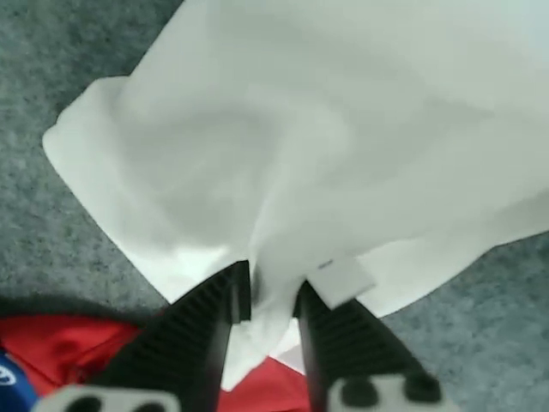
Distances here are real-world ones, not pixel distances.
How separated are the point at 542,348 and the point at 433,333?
5.3 centimetres

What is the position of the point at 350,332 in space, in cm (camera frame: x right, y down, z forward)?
(2.0, 3.3, 10.2)

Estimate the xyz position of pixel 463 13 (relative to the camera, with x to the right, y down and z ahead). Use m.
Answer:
(0.065, -0.066, 0.133)

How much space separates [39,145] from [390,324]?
0.536ft

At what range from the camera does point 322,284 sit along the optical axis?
0.12 metres

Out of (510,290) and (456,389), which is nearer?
(510,290)

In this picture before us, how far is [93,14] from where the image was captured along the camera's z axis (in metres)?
0.13

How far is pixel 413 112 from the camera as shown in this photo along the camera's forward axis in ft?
0.48

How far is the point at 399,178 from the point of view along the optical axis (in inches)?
5.98

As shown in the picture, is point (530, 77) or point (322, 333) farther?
point (530, 77)

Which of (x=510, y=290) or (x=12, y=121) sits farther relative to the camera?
(x=510, y=290)

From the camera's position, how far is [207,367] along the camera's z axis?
3.78 inches

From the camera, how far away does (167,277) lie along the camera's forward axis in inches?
6.45

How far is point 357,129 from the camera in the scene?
0.482 ft

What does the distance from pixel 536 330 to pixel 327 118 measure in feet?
0.45

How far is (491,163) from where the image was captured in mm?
150

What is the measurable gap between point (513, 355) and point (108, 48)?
21.5 cm
